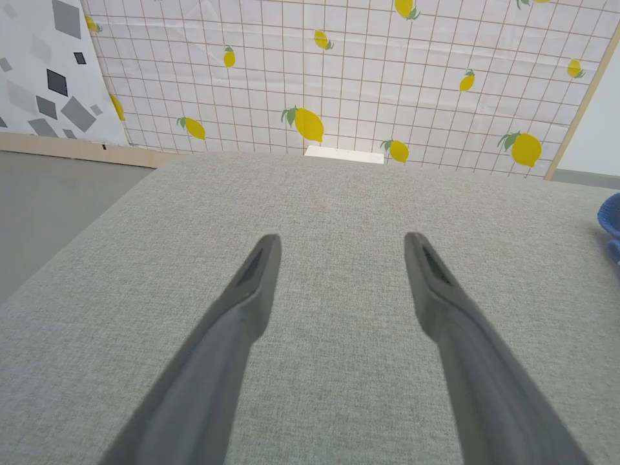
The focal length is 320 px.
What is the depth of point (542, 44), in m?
0.699
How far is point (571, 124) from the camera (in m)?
0.788
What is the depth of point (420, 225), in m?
0.290
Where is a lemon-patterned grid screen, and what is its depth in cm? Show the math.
Pixel: (338, 77)
Endpoints: (107, 89), (594, 89)
Size in the image = 594 - 107 = 487 px
Physical size ~ 129.1 cm
Depth = focal length * physical size / size in the image = 320 * 129.1 / 487 = 84.8 cm
